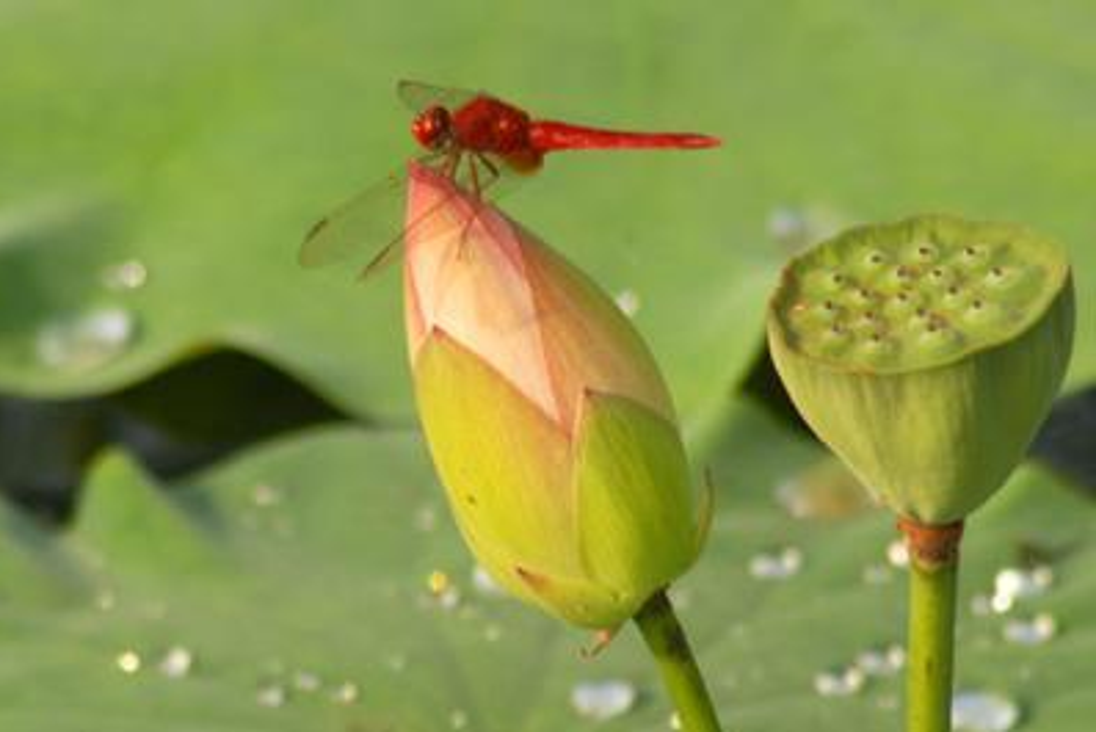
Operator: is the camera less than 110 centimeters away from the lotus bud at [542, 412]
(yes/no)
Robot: yes
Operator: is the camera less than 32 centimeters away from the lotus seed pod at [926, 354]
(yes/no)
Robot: no
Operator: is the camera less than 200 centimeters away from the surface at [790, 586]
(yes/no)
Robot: yes
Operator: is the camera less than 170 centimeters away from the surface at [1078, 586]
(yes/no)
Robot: yes
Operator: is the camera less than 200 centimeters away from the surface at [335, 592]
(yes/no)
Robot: yes
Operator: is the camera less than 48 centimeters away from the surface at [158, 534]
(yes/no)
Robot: no
